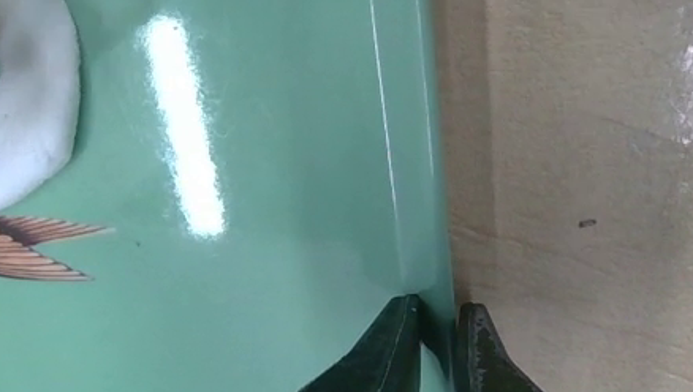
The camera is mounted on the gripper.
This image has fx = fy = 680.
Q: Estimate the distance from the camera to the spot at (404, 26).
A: 12.7 centimetres
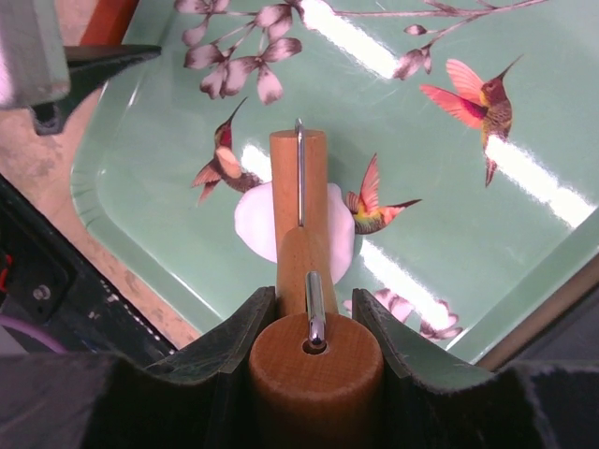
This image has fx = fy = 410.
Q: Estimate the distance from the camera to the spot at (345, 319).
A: 9.9 centimetres
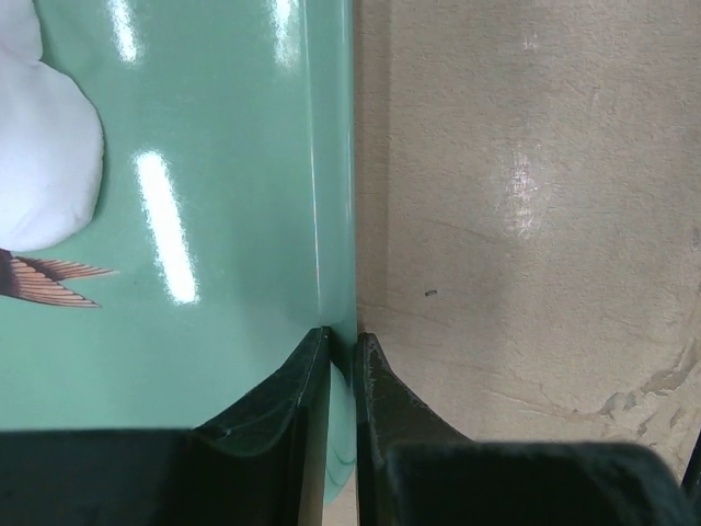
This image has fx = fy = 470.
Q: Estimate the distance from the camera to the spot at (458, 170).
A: 13.4 centimetres
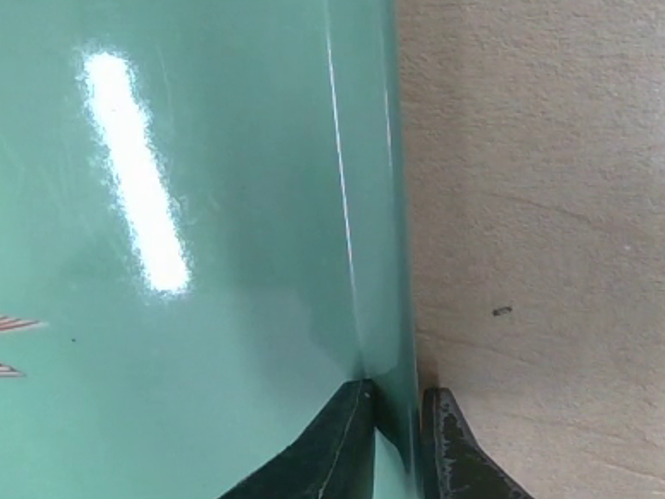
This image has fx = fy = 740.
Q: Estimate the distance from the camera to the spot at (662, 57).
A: 11.6 centimetres
